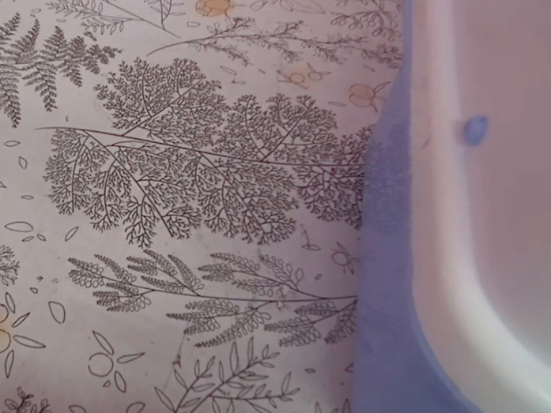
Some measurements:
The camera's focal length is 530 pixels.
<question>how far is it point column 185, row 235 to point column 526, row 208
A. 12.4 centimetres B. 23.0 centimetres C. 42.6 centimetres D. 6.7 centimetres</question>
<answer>A. 12.4 centimetres</answer>
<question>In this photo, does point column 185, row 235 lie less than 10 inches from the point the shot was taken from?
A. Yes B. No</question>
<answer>A. Yes</answer>
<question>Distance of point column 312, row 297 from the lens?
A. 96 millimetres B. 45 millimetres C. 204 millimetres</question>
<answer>C. 204 millimetres</answer>
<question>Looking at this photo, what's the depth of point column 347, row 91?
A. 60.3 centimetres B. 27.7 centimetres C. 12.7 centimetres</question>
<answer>B. 27.7 centimetres</answer>
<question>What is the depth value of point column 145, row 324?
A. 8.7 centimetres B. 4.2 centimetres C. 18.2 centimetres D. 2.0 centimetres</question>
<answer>C. 18.2 centimetres</answer>
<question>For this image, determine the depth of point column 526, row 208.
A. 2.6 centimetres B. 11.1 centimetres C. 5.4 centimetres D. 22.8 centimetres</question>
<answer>B. 11.1 centimetres</answer>
